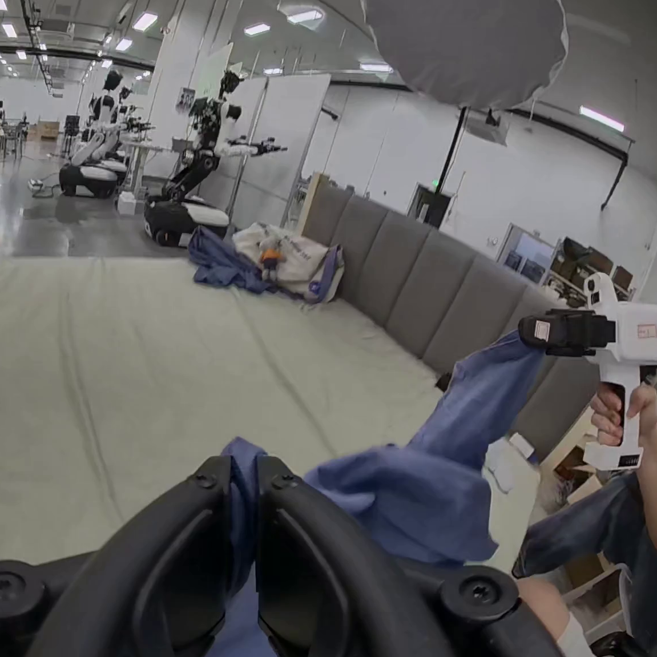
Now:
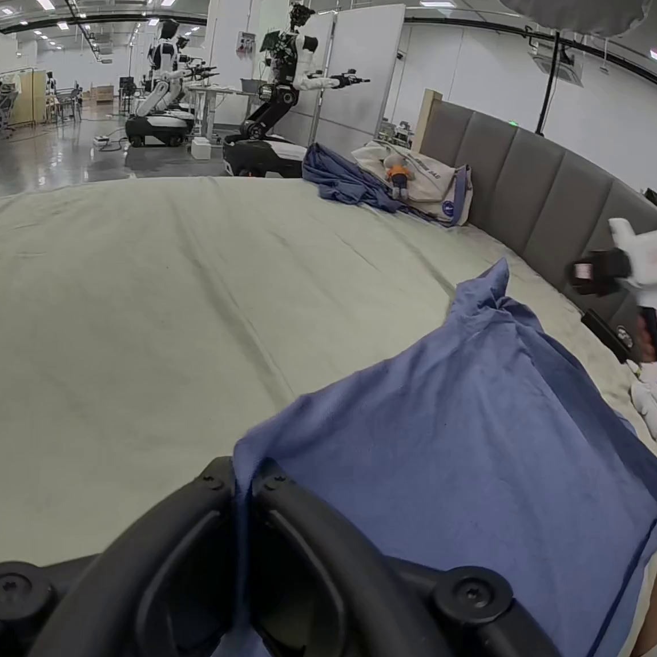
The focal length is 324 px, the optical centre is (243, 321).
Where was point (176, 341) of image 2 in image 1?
[37, 412]
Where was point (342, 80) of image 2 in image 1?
[260, 148]
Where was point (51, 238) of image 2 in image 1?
out of view
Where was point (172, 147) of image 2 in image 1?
[100, 199]
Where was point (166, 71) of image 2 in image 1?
[103, 123]
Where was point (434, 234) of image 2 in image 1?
[289, 317]
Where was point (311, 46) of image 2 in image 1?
[235, 114]
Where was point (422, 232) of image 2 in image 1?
[277, 315]
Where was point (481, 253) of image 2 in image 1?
[333, 332]
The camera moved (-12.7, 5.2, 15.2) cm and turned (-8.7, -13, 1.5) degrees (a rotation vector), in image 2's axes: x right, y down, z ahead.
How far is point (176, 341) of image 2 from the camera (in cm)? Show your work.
Match in image 1: (37, 412)
Lens distortion: too large to triangulate
Estimated depth ~ 30.2 cm
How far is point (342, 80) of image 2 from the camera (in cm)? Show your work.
Match in image 1: (260, 148)
Lens distortion: too large to triangulate
Estimated depth ~ 192.9 cm
